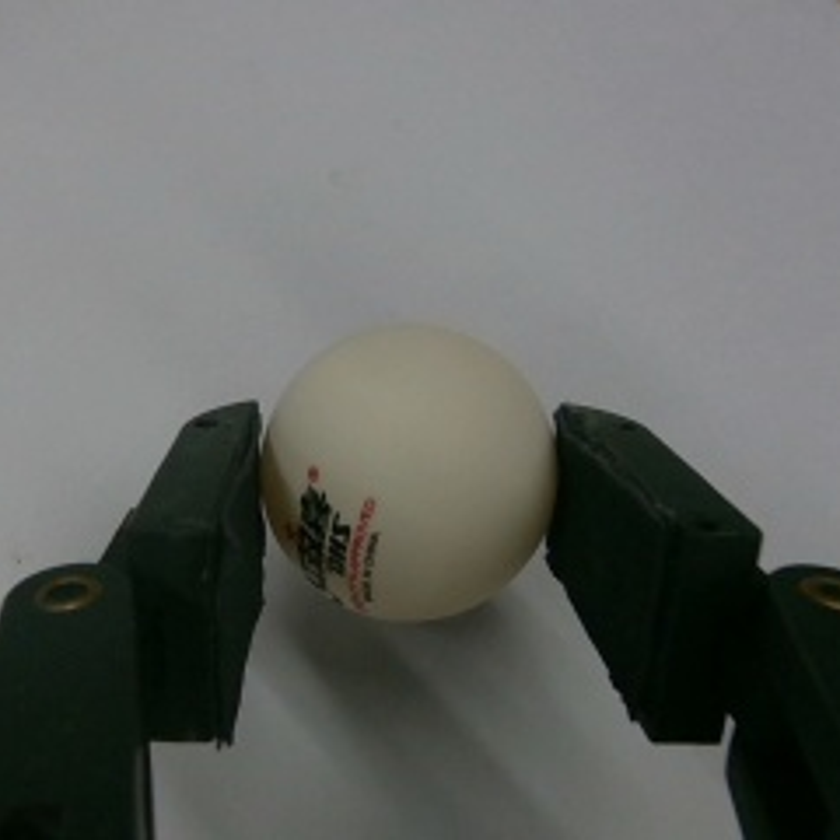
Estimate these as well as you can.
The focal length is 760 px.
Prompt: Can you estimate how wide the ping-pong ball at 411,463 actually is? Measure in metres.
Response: 0.034

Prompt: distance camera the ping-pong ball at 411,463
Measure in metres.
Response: 0.080

